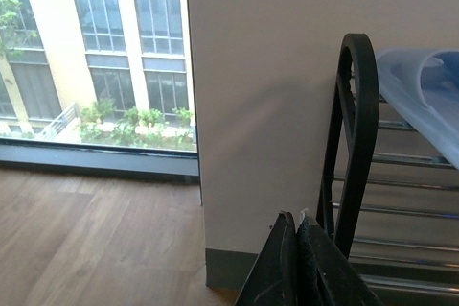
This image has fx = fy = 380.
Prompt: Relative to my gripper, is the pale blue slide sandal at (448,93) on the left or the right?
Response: right

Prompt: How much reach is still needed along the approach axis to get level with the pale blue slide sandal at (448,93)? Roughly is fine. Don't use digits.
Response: twenty-seven centimetres

